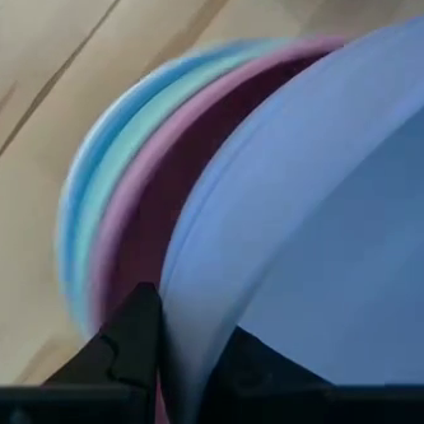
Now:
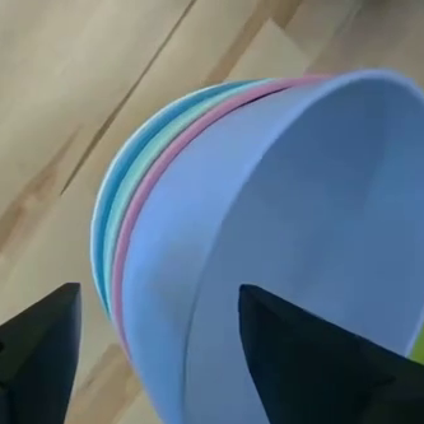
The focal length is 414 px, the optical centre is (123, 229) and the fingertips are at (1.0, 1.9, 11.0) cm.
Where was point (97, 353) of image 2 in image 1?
[36, 344]
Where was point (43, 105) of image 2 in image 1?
out of view
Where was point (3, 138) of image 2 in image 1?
out of view
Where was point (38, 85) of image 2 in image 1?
out of view
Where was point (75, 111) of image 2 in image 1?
[12, 64]
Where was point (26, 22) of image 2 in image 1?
out of view
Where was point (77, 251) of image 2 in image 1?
[12, 233]
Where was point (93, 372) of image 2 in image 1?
[32, 364]
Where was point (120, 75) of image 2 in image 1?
[68, 25]
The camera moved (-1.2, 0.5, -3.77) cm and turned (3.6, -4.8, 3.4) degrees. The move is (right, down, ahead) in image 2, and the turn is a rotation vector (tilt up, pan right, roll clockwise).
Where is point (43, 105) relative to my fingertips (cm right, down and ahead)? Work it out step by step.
Match in image 1: out of view, so can't triangulate
Depth by eye ≈ 24.1 cm
Right of the camera = (x − centre x) × depth / focal length = (43 − 123) × 24.1 / 414 = -4.7 cm
Down from the camera = (y − centre y) × depth / focal length = (105 − 229) × 24.1 / 414 = -7.2 cm
From the fingertips = (right, down, depth) − fingertips = (-4.7, -7.2, 24.1) − (1.0, 1.9, 11.0) = (-5.7, -9.1, 13.1) cm
Between the fingers? no
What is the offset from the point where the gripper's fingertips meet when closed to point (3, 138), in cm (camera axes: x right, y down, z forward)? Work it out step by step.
Match in image 1: out of view, so can't triangulate
Depth by eye ≈ 24.1 cm
Right of the camera = (x − centre x) × depth / focal length = (3 − 123) × 24.1 / 414 = -7.0 cm
Down from the camera = (y − centre y) × depth / focal length = (138 − 229) × 24.1 / 414 = -5.3 cm
From the fingertips = (right, down, depth) − fingertips = (-7.0, -5.3, 24.1) − (1.0, 1.9, 11.0) = (-8.0, -7.2, 13.1) cm
Between the fingers? no
